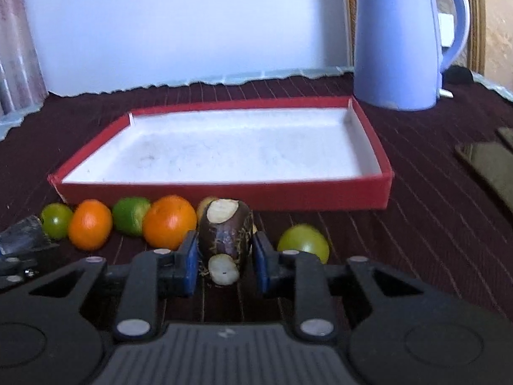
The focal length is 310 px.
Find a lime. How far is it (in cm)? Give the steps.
Location: (130, 210)
Endpoints: (123, 233), (134, 196)
Size in pixels = sqrt((134 - 123)^2 + (233 - 196)^2) = 39 px
Actual size: about 3.2 cm
Depth = focal length * actual size / size in pixels = 310 * 3.2 / 39 = 25.4 cm
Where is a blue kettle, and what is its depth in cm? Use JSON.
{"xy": [400, 62], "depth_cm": 39.5}
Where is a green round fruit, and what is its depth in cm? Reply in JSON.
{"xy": [307, 239], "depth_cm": 18.4}
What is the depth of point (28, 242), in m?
0.159
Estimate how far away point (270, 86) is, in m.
0.576
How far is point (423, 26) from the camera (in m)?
0.365
